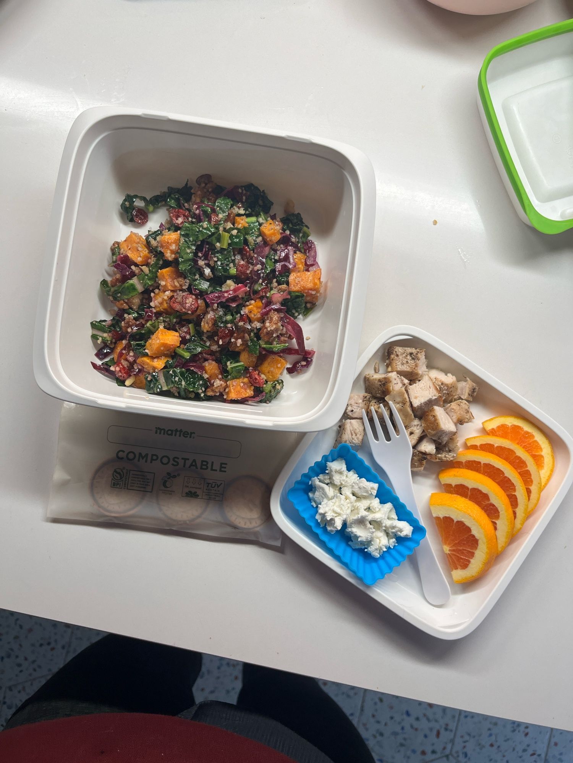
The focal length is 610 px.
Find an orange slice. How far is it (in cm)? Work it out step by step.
Pixel: (499, 478)
Edge pixels: (469, 450), (526, 518)
Apparent span = √((526 - 469)² + (518 - 450)²) = 89 px
Actual span ≈ 5.8 cm
Distance from the camera = focal length · actual span / apparent span = 610 · 5.8 / 89 = 39.8 cm
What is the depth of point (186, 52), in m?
0.429
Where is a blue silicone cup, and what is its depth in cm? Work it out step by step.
Pixel: (339, 537)
Edge pixels: (311, 465), (395, 566)
Apparent span = √((395 - 311)² + (566 - 465)²) = 131 px
Actual span ≈ 8.5 cm
Distance from the camera = focal length · actual span / apparent span = 610 · 8.5 / 131 = 39.6 cm
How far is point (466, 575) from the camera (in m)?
0.400
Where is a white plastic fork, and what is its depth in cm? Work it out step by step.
Pixel: (405, 490)
Edge pixels: (380, 406), (441, 603)
Apparent span = √((441 - 380)² + (603 - 406)²) = 206 px
Actual span ≈ 13.7 cm
Distance from the camera = focal length · actual span / apparent span = 610 · 13.7 / 206 = 40.6 cm
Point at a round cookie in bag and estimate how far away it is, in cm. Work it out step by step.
Pixel: (181, 496)
Edge pixels: (174, 469), (188, 523)
Apparent span = √((188 - 174)² + (523 - 469)²) = 56 px
Actual span ≈ 3.9 cm
Distance from the camera = focal length · actual span / apparent span = 610 · 3.9 / 56 = 42.5 cm
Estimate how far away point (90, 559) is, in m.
0.424
